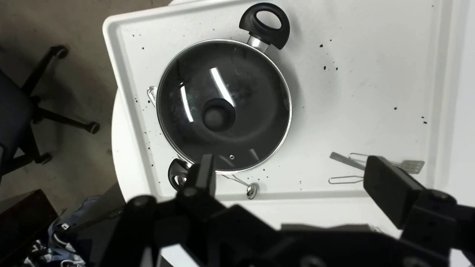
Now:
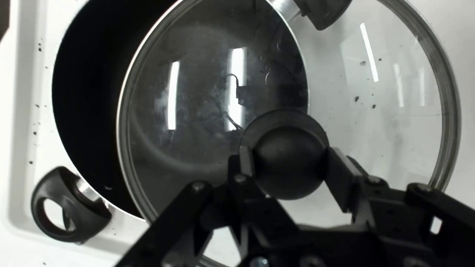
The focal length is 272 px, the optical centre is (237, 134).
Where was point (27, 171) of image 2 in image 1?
[152, 171]
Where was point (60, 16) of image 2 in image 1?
[142, 79]
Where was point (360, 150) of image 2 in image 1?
[338, 97]
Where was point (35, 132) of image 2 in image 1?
[149, 148]
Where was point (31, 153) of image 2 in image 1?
[150, 160]
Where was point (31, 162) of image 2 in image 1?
[152, 165]
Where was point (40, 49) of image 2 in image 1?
[136, 101]
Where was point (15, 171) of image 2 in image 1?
[146, 172]
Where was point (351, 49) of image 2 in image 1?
[311, 40]
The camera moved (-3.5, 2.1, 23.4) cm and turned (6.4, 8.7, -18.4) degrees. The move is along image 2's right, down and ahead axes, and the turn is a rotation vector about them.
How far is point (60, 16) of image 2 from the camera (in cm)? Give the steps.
In image 1: (142, 79)
Lens distortion: small
Without the rotation = (142, 79) rotated by (-6.4, -8.7, 18.4) degrees = (115, 72)
Shift in y = 72 - 16 = 56 px
Pixels from centre = 72 - 134 = -62 px
Depth = (focal length * move down - pixels from centre * move ahead) / shift = (272 * 2.1 - (-62) * 23.4) / 56 = (571.2 - (-1450.8)) / 56 = 2022 / 56 = 36.1 cm
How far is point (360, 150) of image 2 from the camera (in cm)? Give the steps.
In image 1: (338, 97)
Lens distortion: small
Without the rotation = (338, 97) rotated by (-6.4, -8.7, 18.4) degrees = (295, 154)
Shift in x = 295 - 360 = -65 px
Pixels from centre = 295 - 237 = 58 px
Depth = (focal length * move right - pixels from centre * move ahead) / shift = (272 * (-3.5) - 58 * 23.4) / (-65) = (-952 - 1357.2) / (-65) = -2309.2 / (-65) = 35.5 cm
